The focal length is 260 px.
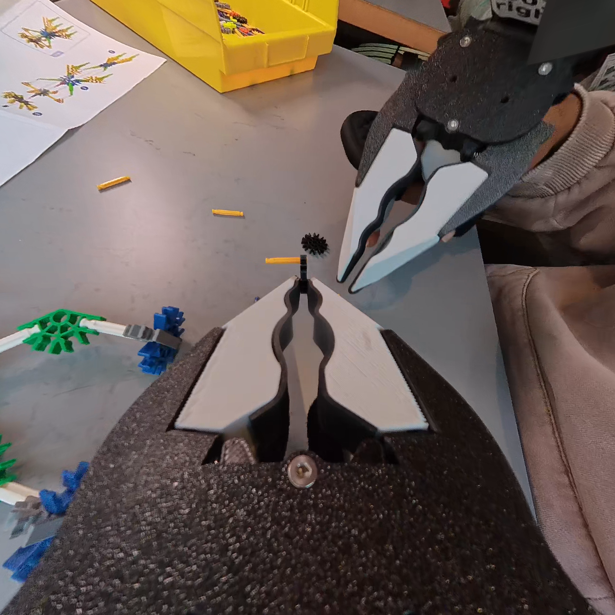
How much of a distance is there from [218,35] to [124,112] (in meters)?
0.122

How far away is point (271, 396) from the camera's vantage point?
7.1cm

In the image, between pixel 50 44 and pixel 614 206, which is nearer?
pixel 614 206

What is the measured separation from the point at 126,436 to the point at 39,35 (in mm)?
471

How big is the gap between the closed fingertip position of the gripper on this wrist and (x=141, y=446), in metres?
0.111

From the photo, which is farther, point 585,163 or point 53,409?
point 585,163

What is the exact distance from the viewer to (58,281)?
167 millimetres

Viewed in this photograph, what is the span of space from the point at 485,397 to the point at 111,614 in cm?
22.4

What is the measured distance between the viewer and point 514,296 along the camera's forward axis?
0.768 ft

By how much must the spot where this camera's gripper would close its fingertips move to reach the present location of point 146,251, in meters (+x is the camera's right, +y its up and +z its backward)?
(-0.119, 0.027, -0.039)

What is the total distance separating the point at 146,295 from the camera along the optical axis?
17.5cm

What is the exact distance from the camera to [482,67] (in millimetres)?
140

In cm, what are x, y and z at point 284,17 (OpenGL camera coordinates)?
(-3.5, 43.4, -38.6)

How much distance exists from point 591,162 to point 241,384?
0.966 feet

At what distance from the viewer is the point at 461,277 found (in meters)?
0.247

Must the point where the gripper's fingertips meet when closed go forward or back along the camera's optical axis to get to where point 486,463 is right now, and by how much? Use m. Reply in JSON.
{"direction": "back", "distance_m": 0.095}

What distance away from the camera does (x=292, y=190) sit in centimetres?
25.8

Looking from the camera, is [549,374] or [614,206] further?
[614,206]

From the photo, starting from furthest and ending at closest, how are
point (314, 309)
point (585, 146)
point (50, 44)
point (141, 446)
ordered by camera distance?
point (50, 44) → point (585, 146) → point (314, 309) → point (141, 446)

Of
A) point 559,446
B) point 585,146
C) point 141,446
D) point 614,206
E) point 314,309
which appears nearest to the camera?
point 141,446

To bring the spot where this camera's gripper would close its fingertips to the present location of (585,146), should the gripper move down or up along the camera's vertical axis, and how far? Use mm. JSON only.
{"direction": "up", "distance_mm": 104}

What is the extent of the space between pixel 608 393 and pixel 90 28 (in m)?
0.602

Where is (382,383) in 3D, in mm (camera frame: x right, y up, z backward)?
(22, -22, -76)

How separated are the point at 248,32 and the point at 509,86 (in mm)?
455

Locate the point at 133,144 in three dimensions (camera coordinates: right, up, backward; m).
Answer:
(-0.164, 0.153, -0.242)

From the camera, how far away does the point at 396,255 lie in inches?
6.59

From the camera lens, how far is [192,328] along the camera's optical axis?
17.1 centimetres
